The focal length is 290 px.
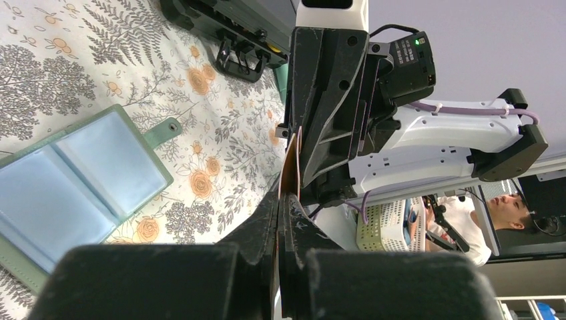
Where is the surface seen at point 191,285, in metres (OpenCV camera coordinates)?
(-0.010, 0.013, 0.030)

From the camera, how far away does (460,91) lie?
0.697 metres

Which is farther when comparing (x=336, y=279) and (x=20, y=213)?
(x=20, y=213)

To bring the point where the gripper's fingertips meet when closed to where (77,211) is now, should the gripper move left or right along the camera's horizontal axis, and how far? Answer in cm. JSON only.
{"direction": "left", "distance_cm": 18.2}

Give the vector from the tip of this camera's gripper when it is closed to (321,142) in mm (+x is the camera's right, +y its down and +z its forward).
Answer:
(27, -33, 47)

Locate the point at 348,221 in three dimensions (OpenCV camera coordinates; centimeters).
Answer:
(20.5, 18.4, 91.4)

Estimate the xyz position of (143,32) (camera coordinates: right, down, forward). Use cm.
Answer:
(-19.3, -18.0, 39.0)

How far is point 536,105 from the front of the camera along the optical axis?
2.163 ft

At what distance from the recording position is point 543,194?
84.1cm

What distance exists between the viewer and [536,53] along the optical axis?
61.7 cm

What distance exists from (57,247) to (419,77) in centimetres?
35.8

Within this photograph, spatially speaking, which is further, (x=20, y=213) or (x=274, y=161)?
(x=274, y=161)

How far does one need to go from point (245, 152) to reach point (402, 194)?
53.2 cm

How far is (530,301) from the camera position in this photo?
137.39 inches

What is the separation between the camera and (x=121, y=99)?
0.334m

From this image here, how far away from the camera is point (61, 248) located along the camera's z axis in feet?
0.775

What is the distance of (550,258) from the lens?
4.342 m

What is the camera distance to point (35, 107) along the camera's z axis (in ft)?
0.838

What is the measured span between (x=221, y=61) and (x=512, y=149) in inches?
18.37

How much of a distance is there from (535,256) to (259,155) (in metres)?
5.779

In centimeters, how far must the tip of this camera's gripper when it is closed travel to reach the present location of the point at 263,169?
41.6

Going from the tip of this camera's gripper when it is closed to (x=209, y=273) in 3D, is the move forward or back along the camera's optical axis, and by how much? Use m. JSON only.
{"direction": "back", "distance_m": 0.118}

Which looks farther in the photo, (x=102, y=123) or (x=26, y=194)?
(x=102, y=123)

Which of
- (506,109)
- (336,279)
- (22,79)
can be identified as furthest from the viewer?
(506,109)

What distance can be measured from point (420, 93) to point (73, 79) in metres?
0.364

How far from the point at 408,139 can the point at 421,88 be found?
101 millimetres

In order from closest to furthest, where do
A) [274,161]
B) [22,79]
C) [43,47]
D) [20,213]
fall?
1. [20,213]
2. [22,79]
3. [43,47]
4. [274,161]
